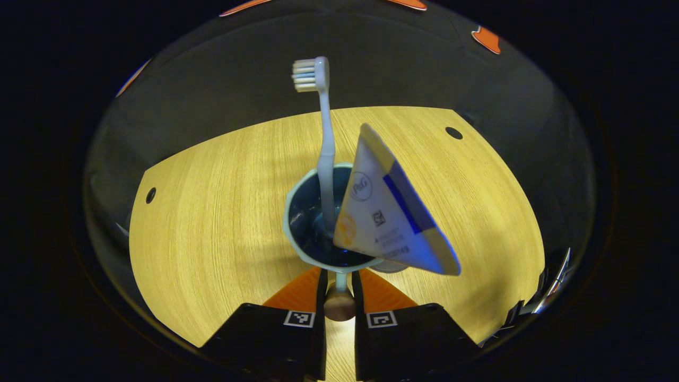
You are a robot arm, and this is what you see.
Question: Answer this for the image: the point at x=218, y=160 closer to the camera than the point at x=414, y=116? Yes or no?
Answer: yes

Question: Answer this for the image: the point at x=275, y=98 closer to the camera than the point at x=388, y=102? Yes or no?
Answer: yes

Question: Answer this for the image: the point at x=228, y=108 closer to the camera than the point at x=377, y=86? Yes or no?
Answer: yes

Question: What's the depth to the point at x=450, y=155? Report lengths in cm.
Answer: 28.5 centimetres

Question: How far is the point at x=377, y=86 away from the point at x=450, y=155? Report lengths in cm.
Answer: 24.4 centimetres

Question: how far the point at x=275, y=98 from the point at x=218, y=160
Report lengths in cm.
Answer: 19.1 centimetres

